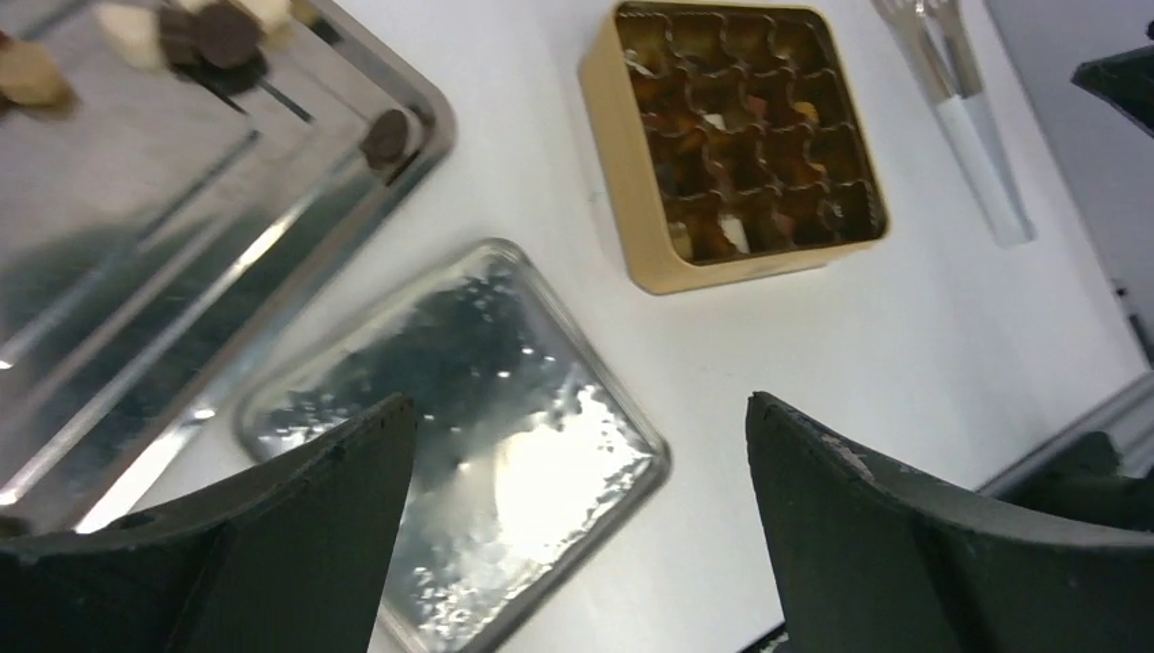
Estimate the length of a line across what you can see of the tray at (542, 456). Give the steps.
Real size: about 18.7 cm
Opposite edges: (358, 318), (561, 576)
Size in the image = sqrt((561 - 358)^2 + (576 - 318)^2) = 328 px
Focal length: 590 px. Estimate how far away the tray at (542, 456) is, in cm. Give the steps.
Distance = focal length * real size / size in the image = 590 * 18.7 / 328 = 33.6 cm
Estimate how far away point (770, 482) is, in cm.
12.4
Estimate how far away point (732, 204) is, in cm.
38.8
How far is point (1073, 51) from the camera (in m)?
0.616
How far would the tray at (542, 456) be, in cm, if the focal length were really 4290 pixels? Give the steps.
Distance = focal length * real size / size in the image = 4290 * 18.7 / 328 = 244.6 cm
